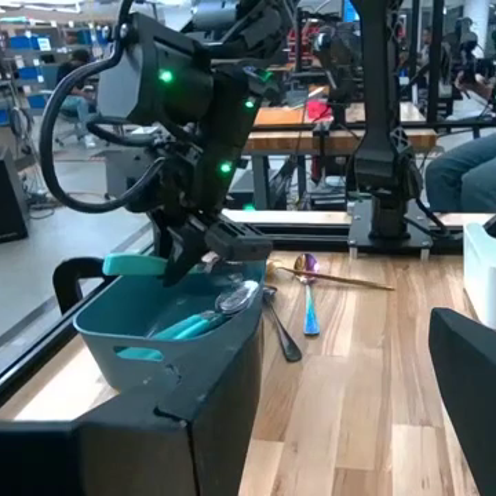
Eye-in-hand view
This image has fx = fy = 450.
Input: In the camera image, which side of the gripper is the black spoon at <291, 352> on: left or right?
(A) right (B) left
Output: (B) left
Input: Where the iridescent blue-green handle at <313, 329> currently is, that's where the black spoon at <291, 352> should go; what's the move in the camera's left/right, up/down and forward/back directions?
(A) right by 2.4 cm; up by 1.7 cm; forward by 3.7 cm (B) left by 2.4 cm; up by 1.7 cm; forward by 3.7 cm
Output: (A) right by 2.4 cm; up by 1.7 cm; forward by 3.7 cm
